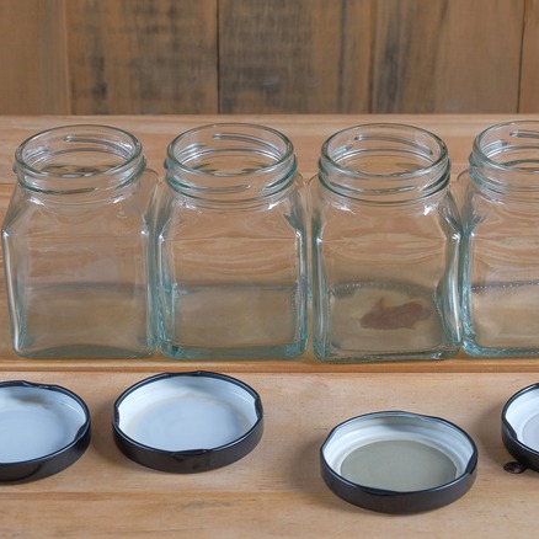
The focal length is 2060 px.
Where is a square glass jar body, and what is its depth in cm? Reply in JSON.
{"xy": [81, 275], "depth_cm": 87.7}
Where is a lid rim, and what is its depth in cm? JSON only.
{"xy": [399, 496], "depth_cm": 76.4}
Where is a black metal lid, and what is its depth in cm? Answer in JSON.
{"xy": [398, 462], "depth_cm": 79.8}
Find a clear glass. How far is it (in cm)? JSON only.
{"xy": [384, 247], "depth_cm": 86.6}
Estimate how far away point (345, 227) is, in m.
0.860
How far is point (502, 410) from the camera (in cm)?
82.3
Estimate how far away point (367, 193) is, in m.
0.851
